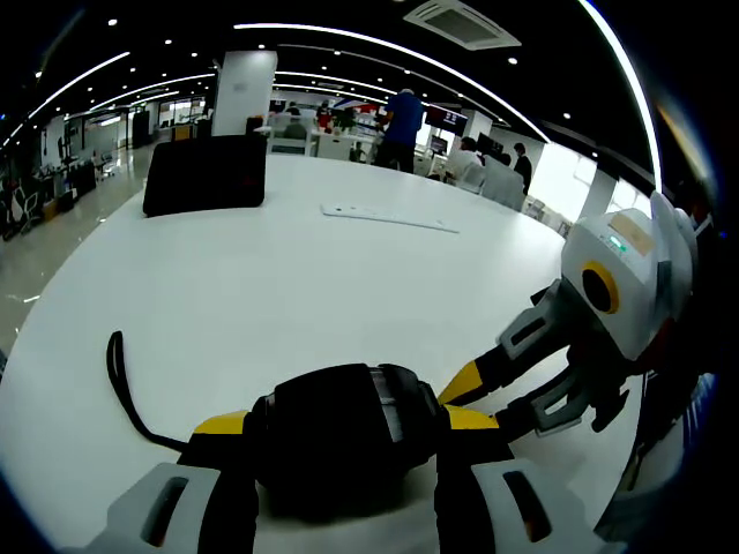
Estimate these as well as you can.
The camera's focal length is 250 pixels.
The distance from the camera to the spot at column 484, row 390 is 0.14 m.
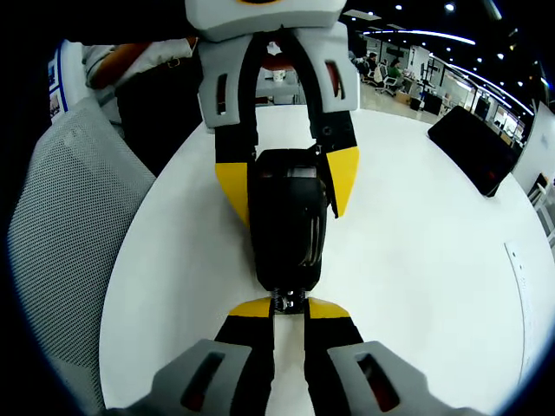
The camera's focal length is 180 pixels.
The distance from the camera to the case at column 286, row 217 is 0.09 m.
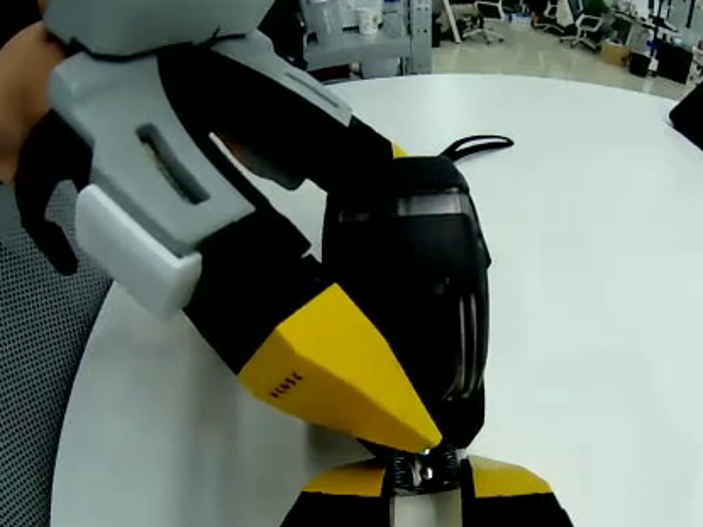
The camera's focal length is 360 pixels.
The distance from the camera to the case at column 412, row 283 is 0.08 m.
